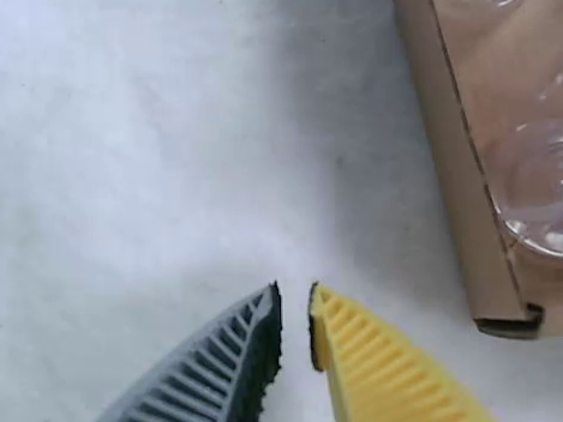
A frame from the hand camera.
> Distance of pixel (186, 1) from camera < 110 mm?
No.
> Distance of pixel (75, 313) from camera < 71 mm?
No.
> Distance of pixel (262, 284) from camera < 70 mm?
No.
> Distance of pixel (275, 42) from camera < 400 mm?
Yes.
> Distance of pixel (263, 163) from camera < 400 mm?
Yes.
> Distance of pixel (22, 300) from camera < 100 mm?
No.
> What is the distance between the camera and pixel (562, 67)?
162 mm.
